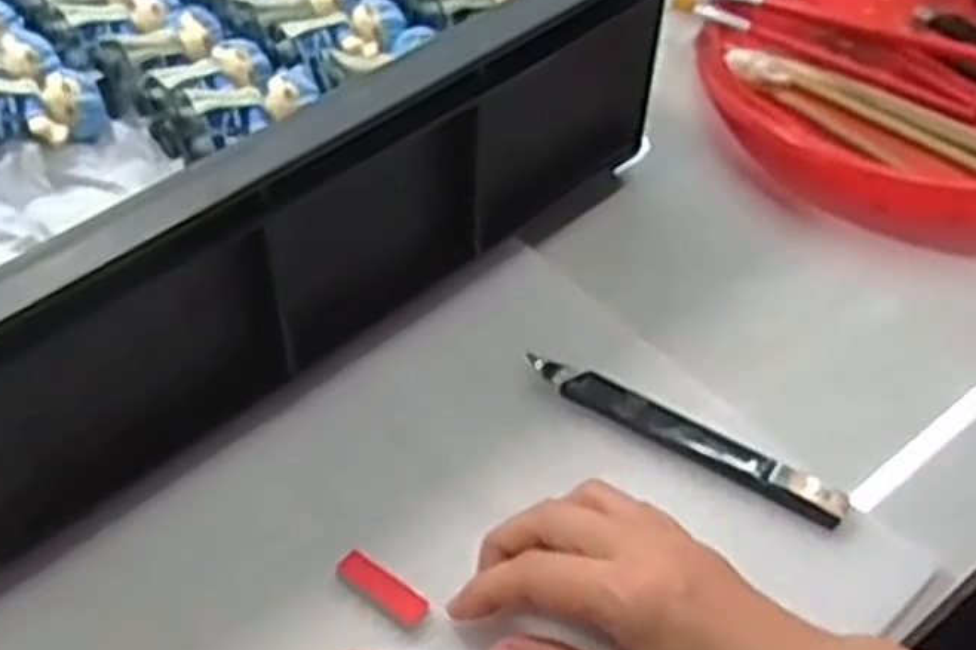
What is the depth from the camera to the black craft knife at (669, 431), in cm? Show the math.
Edges: (527, 357), (846, 515)
Real size across the line of sight ~ 14.4 cm
Size in the image = sqrt((846 - 527)**2 + (515 - 357)**2) = 356 px
Focal length ~ 1170 px
Depth = focal length * real size / size in the image = 1170 * 14.4 / 356 = 47.3 cm
